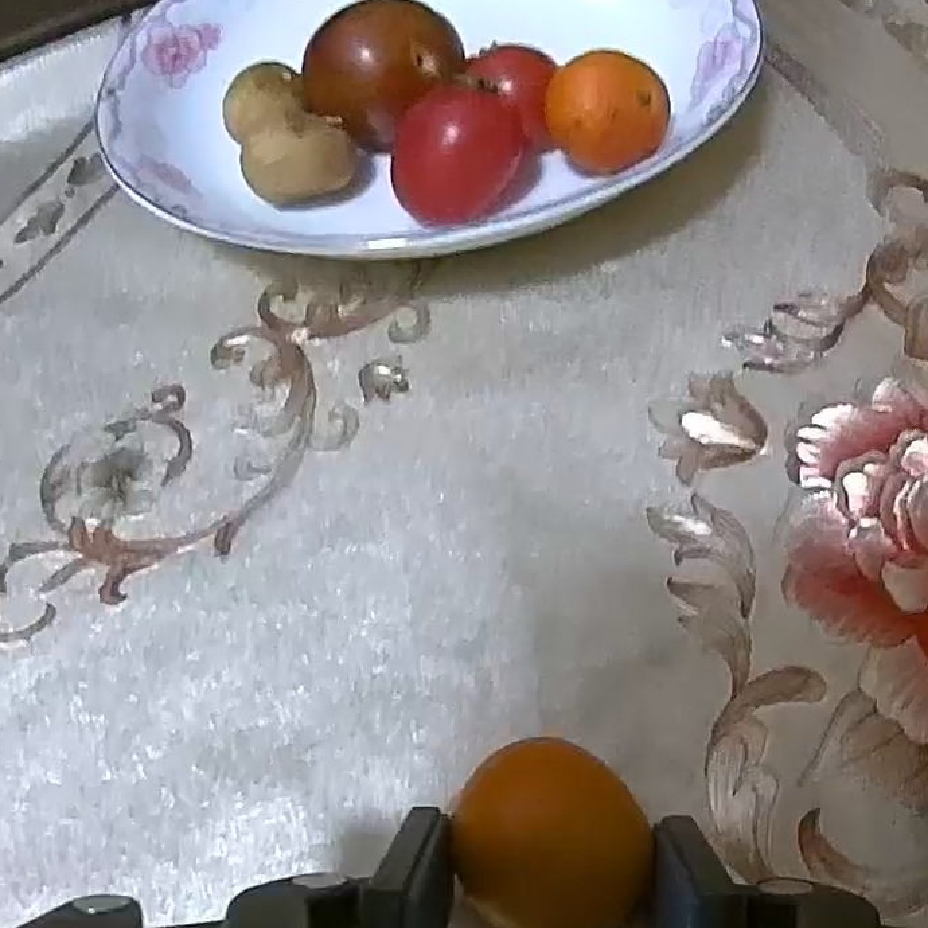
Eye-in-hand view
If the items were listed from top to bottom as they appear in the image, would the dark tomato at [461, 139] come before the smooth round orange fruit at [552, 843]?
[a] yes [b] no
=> a
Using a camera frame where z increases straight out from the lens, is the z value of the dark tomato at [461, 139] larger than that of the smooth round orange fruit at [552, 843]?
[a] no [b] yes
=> b
